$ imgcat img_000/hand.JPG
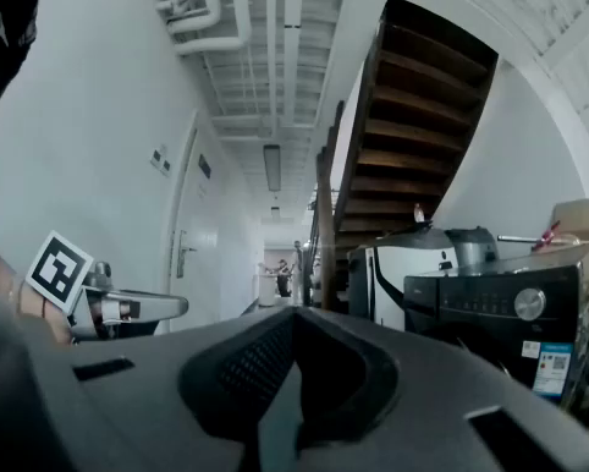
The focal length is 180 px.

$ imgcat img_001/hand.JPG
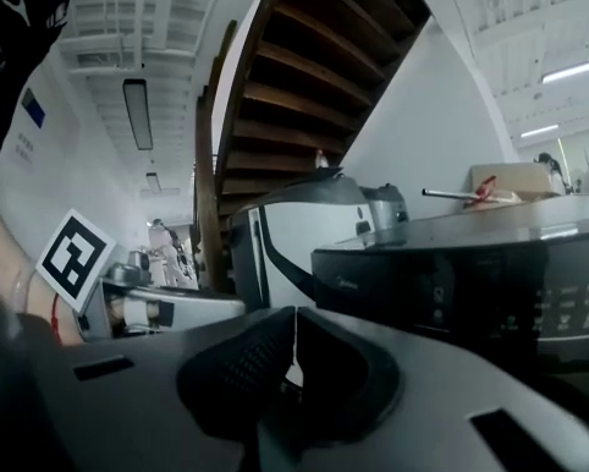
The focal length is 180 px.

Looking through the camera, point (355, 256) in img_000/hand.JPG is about 4.3 feet away.
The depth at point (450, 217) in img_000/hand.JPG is 5.6 feet.
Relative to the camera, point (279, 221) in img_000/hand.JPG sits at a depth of 12.7 feet.
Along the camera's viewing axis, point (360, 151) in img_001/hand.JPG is 5.5 feet out.
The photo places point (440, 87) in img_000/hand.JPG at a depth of 3.3 feet.
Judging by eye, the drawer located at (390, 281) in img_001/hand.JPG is 0.7 feet from the camera.
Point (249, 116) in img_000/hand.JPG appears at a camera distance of 5.2 feet.
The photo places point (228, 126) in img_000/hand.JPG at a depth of 5.7 feet.
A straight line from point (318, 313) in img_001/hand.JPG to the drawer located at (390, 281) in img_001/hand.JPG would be 0.5 feet long.
